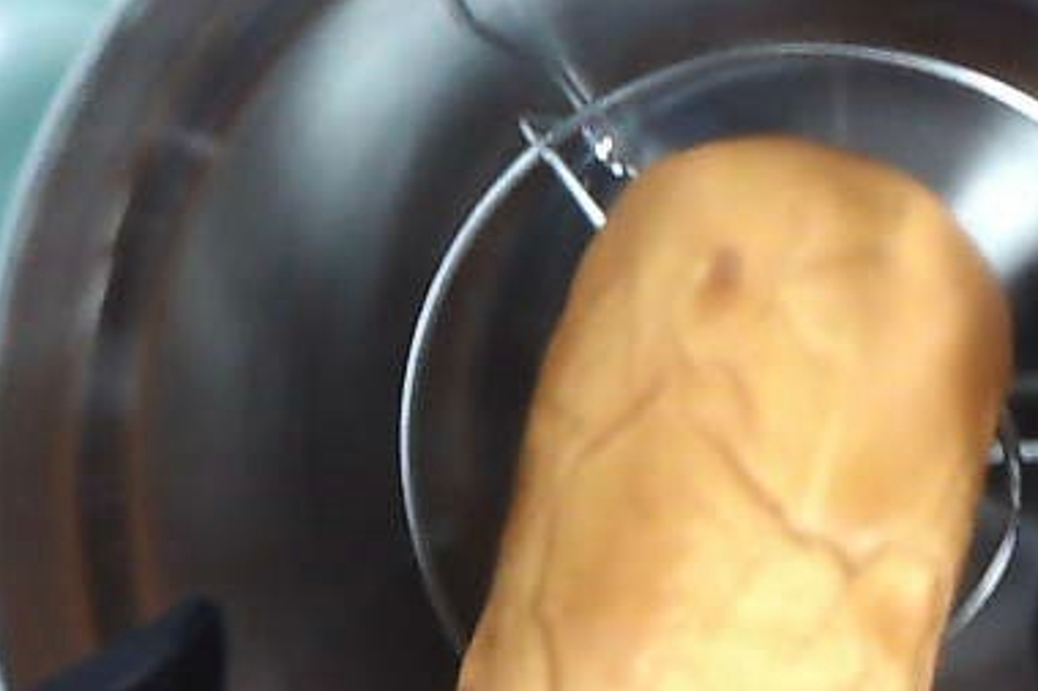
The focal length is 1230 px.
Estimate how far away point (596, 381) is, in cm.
11.6
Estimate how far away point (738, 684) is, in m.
0.110
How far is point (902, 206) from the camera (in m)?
0.114
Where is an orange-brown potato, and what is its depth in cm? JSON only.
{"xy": [722, 553], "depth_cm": 11.0}
